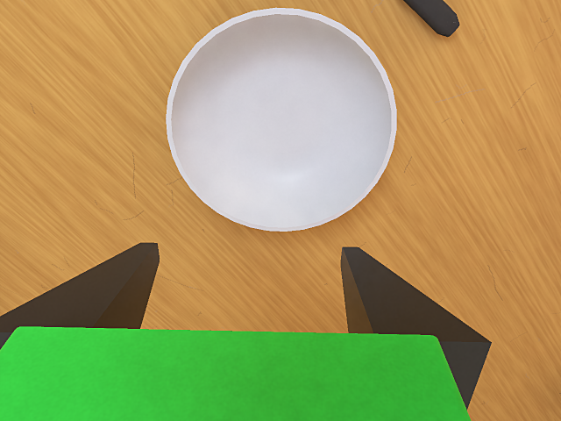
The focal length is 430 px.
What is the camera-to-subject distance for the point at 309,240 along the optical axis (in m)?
0.337

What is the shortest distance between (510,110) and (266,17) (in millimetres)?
173

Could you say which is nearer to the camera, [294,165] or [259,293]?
[294,165]

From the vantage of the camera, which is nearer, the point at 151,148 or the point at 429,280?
the point at 151,148

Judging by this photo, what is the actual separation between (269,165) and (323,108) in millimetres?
54

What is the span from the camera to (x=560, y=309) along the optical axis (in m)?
0.369

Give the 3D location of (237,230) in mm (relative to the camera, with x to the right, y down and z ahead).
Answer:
(-33, 15, 333)

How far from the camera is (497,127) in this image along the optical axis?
29.2cm

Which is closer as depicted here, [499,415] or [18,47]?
[18,47]

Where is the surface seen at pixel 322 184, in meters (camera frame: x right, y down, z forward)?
(0.029, -0.018, 0.297)

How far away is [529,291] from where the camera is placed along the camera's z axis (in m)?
0.360

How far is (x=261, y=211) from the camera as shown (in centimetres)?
29.4

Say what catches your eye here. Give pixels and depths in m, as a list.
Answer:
- bowl (281, 119): 0.287 m

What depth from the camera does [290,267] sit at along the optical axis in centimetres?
35.0

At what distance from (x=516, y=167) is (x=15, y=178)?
14.16 inches

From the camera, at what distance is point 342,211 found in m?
0.281

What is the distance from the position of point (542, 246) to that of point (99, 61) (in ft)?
1.141

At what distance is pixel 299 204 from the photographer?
0.297 metres
